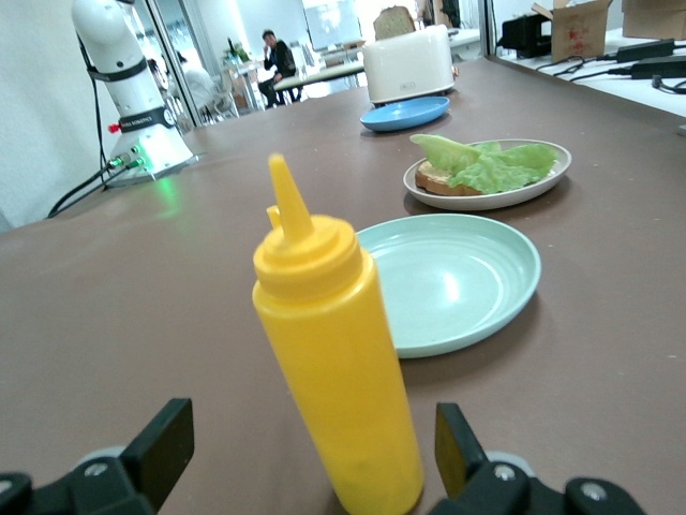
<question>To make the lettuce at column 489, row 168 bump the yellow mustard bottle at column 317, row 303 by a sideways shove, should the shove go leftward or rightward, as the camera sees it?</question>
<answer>leftward</answer>
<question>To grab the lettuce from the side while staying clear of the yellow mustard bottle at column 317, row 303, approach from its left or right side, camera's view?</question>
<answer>right</answer>
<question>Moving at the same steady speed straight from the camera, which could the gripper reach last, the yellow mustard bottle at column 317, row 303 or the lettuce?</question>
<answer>the lettuce</answer>
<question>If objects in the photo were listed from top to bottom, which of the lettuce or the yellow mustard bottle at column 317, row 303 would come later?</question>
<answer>the yellow mustard bottle</answer>
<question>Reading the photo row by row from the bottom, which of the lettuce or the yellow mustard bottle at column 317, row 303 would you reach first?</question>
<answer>the yellow mustard bottle</answer>
